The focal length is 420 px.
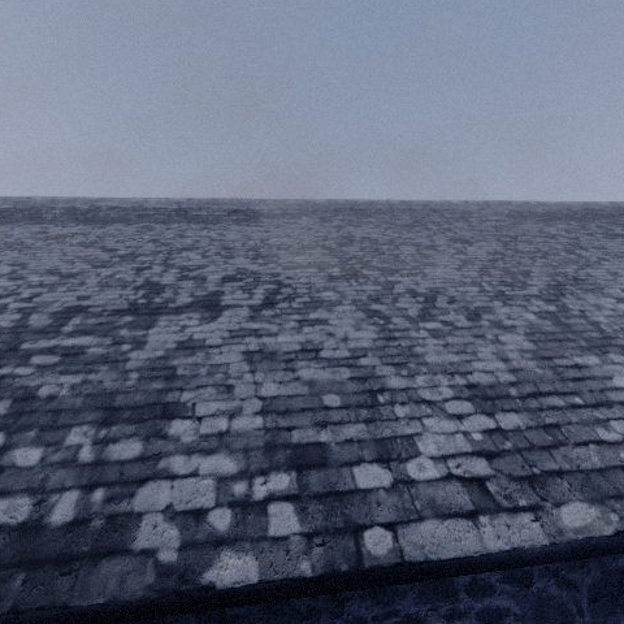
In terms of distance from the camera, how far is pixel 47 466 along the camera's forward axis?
13.3ft

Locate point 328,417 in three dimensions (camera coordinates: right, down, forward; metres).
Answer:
(0.18, 1.14, 4.69)

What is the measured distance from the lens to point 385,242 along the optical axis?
29.8ft

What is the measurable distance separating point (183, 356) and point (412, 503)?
3163 mm

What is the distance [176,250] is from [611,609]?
7.96 metres

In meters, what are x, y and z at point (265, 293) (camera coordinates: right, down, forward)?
(-0.76, -0.33, 6.91)

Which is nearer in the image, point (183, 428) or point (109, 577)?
point (109, 577)

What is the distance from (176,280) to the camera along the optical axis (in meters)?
7.22

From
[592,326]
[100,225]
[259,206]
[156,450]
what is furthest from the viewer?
[259,206]

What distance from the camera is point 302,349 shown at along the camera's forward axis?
222 inches

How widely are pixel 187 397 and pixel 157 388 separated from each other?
1.29 ft

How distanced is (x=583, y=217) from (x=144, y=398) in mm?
11824

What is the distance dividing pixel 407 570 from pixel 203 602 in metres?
1.57

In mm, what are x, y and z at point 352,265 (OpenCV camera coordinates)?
(789, -910, 7948)

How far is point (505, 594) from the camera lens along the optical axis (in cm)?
374

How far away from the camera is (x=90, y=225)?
30.8ft

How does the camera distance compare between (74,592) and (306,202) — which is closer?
(74,592)

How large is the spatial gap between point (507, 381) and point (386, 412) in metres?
1.74

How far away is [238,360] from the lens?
17.7 feet

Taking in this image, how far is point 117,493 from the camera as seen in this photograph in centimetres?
386

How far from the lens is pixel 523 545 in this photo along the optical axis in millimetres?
3637

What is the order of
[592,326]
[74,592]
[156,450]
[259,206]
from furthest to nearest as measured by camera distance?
[259,206]
[592,326]
[156,450]
[74,592]

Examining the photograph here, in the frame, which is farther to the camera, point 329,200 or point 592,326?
point 329,200
